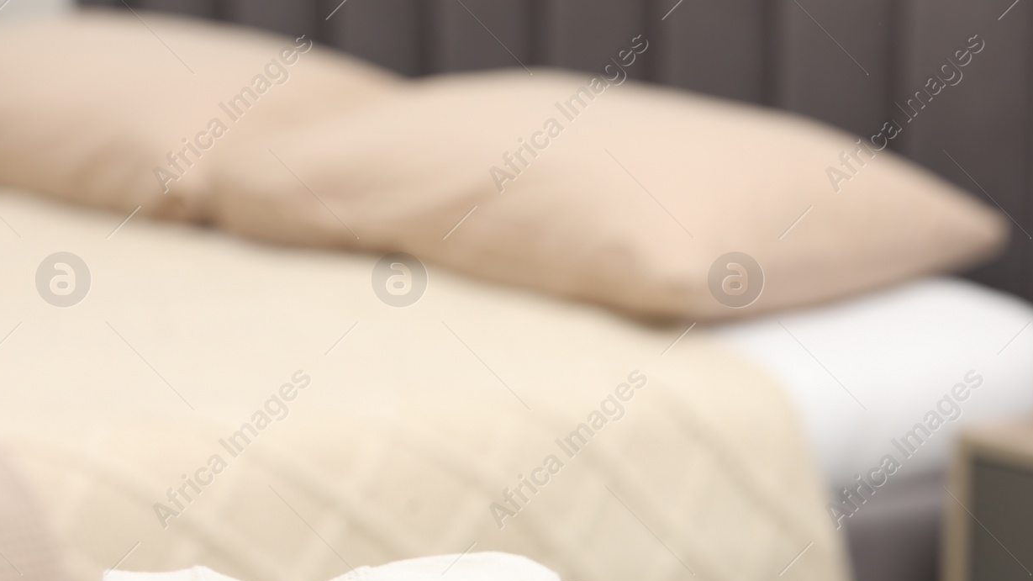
The picture puts the beige pillow seen at (x=608, y=194) at a depth of 205 cm.
